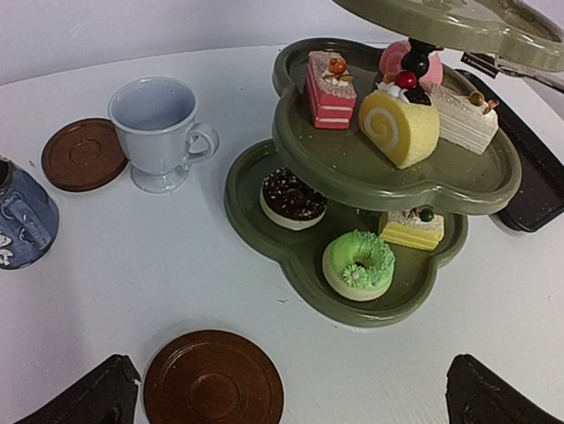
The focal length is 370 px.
Tapping the white mug on its right edge sends it which way, toward the centre or away from the centre of the image?
a: toward the centre
b: away from the centre
b: away from the centre
For someone standing opposite the camera and facing it, is the yellow roll to their right or left of the white mug?
a: right
b: left
b: left
